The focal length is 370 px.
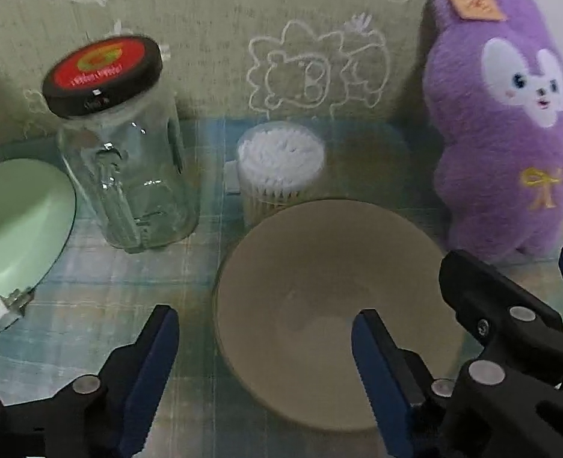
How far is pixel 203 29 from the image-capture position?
0.261m

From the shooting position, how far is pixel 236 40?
0.894ft

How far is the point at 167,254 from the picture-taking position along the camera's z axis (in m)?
0.263

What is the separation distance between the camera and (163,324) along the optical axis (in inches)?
4.14

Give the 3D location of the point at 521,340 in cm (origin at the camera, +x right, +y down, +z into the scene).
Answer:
(5.4, 2.5, 6.7)

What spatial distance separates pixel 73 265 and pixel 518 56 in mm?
365

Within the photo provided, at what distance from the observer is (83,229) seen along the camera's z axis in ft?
0.900

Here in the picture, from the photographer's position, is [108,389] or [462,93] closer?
[108,389]

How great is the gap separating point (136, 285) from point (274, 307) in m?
0.111

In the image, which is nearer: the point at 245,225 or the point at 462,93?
the point at 462,93

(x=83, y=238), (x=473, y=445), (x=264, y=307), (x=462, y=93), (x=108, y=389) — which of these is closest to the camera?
(x=473, y=445)

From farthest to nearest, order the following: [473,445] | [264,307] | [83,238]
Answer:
1. [83,238]
2. [264,307]
3. [473,445]

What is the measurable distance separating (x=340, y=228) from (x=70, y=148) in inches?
6.29

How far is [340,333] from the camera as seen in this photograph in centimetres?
20.5

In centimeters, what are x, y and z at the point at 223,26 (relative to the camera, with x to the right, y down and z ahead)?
(-4.5, -16.1, 26.0)

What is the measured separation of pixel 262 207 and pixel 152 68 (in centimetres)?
10.7

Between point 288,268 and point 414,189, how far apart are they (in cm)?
16.0

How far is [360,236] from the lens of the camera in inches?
8.10

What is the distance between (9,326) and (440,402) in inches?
11.27

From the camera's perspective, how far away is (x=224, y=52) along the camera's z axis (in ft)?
0.918

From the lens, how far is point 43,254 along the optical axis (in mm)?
248

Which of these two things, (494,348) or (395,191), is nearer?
(494,348)

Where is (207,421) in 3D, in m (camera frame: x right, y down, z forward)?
(-0.043, 0.115, 0.196)
